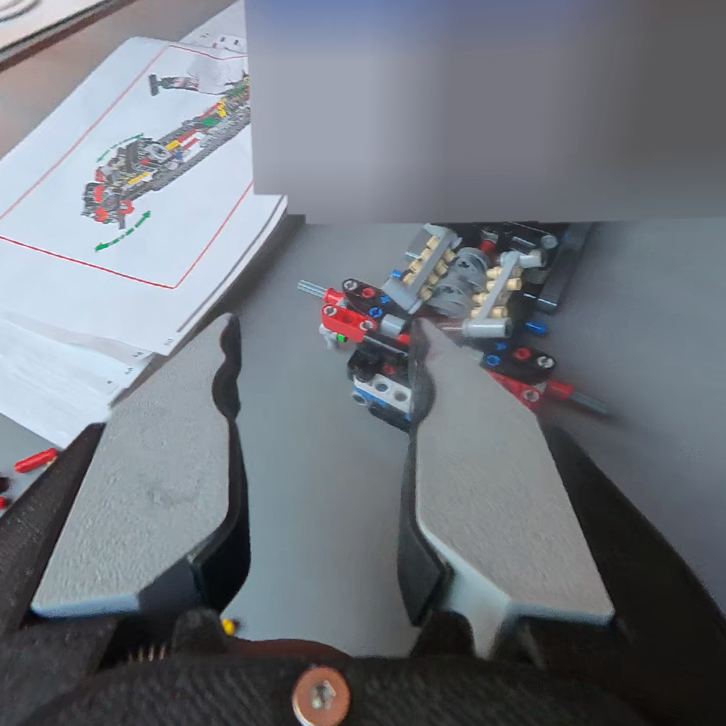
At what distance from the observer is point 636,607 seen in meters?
0.065

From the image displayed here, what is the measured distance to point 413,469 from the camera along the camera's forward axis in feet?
0.275

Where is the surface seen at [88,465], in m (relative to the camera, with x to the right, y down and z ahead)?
(-0.048, 0.018, 0.078)

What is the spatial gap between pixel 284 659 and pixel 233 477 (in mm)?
32

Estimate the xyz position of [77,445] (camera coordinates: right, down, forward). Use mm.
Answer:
(-52, 15, 82)

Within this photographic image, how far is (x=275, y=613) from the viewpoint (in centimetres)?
15.3

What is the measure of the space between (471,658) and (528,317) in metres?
0.174

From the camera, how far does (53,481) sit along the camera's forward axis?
0.246 feet

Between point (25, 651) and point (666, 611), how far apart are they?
8.0 cm

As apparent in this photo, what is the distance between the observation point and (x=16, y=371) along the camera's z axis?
7.95 inches

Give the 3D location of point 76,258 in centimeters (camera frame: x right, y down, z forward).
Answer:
(-14.9, -5.3, 23.5)

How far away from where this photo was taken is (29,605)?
0.058 meters

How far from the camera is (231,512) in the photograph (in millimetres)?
73

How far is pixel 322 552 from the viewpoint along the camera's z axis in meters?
0.164

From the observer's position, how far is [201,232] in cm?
23.7
